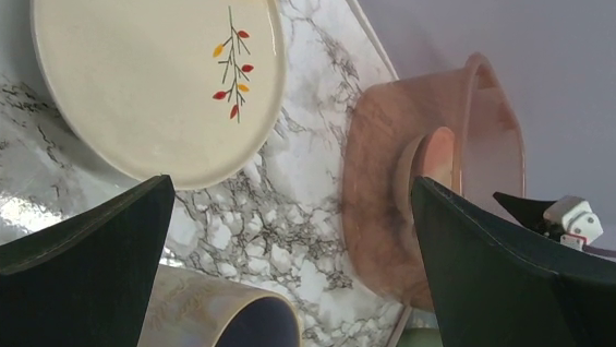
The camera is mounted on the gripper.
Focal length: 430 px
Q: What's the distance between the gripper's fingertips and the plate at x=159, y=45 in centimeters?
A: 18.4 cm.
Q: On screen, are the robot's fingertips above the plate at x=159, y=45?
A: No.
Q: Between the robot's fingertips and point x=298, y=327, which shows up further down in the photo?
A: Point x=298, y=327.
